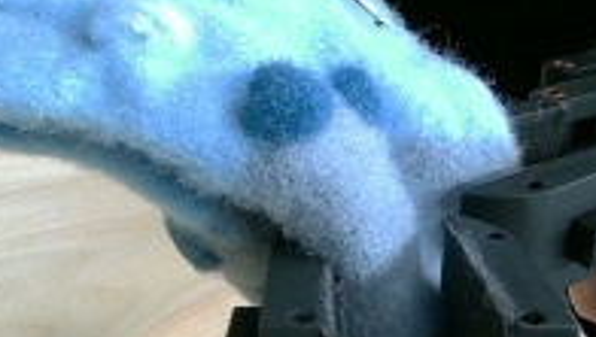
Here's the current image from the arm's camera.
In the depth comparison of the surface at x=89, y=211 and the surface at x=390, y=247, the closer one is the surface at x=390, y=247.
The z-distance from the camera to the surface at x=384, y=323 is 8.2 centimeters.
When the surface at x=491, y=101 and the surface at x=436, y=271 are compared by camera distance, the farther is the surface at x=491, y=101.
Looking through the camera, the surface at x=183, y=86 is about 8.3 centimeters away.
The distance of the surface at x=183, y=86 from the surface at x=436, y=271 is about 4.2 centimeters.
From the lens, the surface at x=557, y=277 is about 12.1 centimeters away.
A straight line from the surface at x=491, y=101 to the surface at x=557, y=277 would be 3.7 centimeters long.
